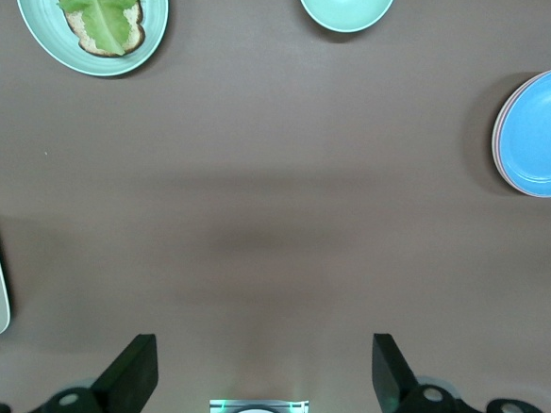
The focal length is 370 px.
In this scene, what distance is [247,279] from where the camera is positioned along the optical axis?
25.27 inches

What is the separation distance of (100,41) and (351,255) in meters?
0.49

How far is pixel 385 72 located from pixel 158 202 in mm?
411

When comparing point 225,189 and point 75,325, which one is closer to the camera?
point 225,189

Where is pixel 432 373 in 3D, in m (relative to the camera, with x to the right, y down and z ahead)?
(0.307, 0.327, 0.700)

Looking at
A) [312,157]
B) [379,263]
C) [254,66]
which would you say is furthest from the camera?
[379,263]

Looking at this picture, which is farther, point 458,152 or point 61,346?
point 61,346

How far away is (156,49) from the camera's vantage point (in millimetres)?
538

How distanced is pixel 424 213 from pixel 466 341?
0.28 m

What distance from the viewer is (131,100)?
0.56 meters

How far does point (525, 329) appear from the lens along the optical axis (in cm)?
67.1

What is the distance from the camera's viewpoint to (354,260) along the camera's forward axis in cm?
63.2

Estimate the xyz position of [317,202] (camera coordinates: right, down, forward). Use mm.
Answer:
(70, -7, 603)

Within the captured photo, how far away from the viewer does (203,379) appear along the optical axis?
0.70 meters

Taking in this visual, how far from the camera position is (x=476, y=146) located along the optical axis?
57.6 centimetres

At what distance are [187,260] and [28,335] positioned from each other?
1.088 feet

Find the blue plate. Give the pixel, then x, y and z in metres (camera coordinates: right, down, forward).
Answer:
(546, 131), at (0.429, -0.119, 0.557)

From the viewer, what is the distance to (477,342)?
2.229 feet
